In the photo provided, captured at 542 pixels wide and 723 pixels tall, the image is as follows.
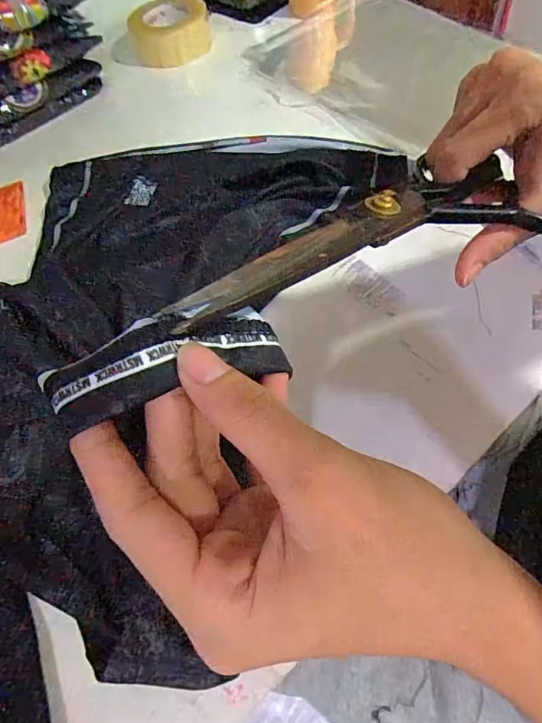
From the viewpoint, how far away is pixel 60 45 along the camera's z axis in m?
0.62

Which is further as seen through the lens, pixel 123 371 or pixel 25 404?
pixel 25 404

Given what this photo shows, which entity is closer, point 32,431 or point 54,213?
point 32,431

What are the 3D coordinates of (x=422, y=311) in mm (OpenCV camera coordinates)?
(145, -48, 432)

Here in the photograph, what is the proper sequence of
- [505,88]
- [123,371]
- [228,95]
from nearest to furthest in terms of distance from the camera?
[123,371]
[505,88]
[228,95]

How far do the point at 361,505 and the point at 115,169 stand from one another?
1.929 ft

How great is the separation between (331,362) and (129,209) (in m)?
0.33

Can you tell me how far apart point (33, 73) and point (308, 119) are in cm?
38.5

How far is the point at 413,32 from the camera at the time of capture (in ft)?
2.30

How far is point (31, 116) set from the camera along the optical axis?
25.81 inches

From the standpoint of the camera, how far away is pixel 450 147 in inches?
8.91

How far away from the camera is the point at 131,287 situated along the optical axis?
0.48m

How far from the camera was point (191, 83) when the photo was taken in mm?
680

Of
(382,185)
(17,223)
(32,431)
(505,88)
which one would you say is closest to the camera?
(505,88)

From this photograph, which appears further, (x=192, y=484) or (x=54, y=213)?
(x=54, y=213)

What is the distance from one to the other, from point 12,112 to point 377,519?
754mm

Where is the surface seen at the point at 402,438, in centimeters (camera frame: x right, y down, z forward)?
(11.1, 6.5, 37.9)

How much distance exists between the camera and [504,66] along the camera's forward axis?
223 mm

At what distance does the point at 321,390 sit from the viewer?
40.2cm

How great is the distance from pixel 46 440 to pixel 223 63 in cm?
61.1

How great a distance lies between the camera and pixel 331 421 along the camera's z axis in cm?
39.1

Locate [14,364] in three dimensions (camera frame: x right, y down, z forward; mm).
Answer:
(-234, 2, 410)

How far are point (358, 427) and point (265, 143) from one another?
1.312ft
